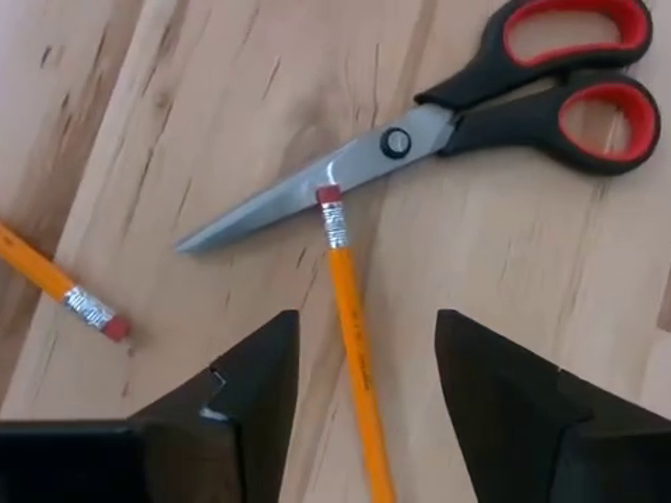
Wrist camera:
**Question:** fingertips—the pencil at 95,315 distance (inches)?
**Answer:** 3.1 inches

